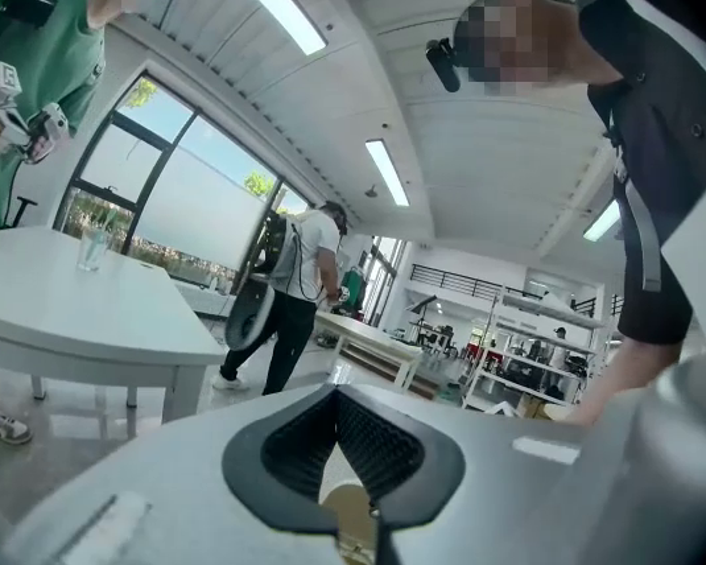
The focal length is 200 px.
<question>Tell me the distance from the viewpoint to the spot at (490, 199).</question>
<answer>Close to 2341 mm.</answer>
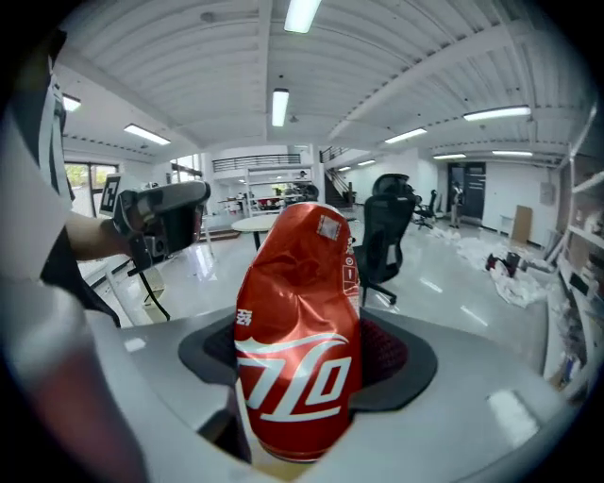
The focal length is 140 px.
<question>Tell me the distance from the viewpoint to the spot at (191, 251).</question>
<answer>Close to 2823 mm.</answer>
